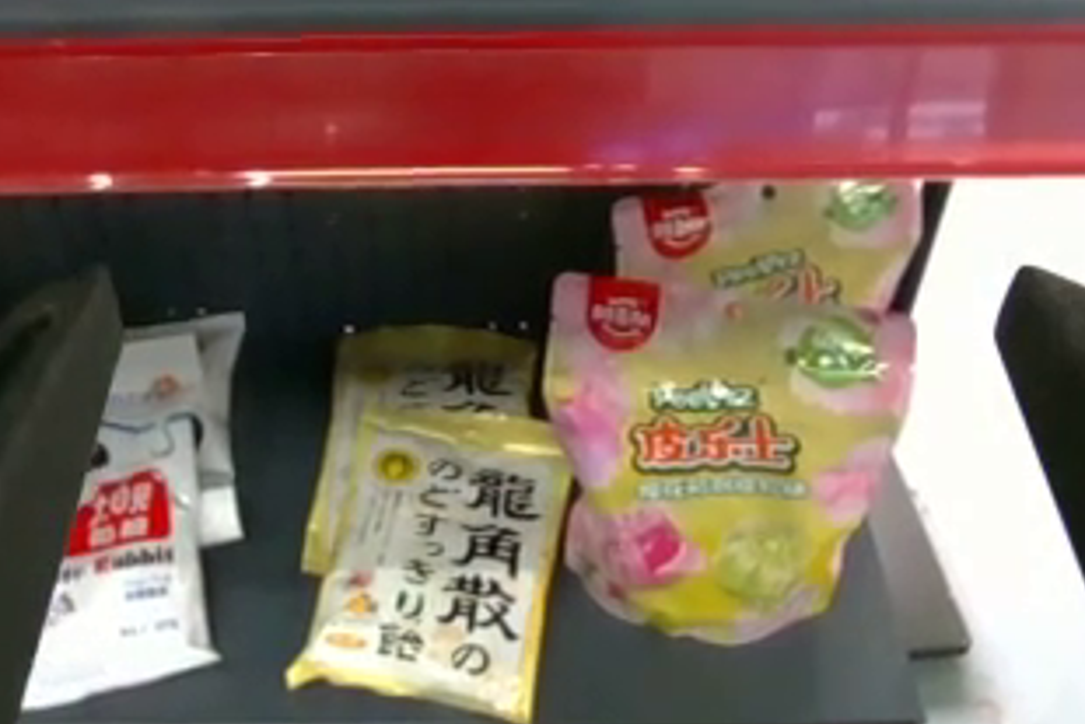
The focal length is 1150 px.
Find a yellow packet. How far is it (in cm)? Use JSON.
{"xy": [435, 589], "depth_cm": 63.8}
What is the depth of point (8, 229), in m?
0.761
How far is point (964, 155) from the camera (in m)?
0.312
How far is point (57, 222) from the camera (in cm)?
75.8
